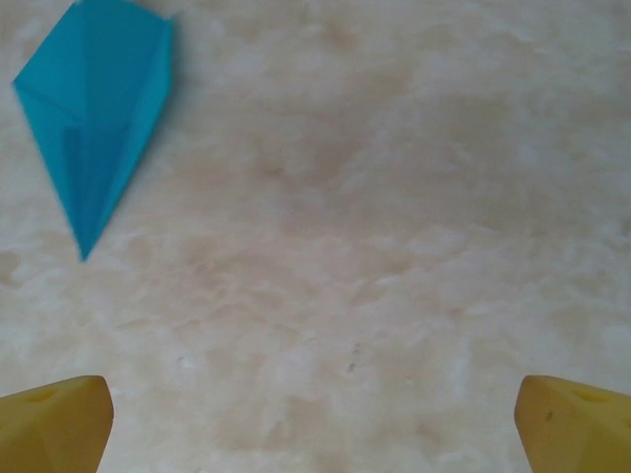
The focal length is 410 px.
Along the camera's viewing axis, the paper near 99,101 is 30 centimetres out.
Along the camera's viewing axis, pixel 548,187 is 32 centimetres out.
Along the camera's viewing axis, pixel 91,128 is 30 centimetres out.
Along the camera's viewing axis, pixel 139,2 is 35 centimetres out.
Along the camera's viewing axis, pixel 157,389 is 28 centimetres out.
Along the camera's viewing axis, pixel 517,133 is 33 centimetres out.
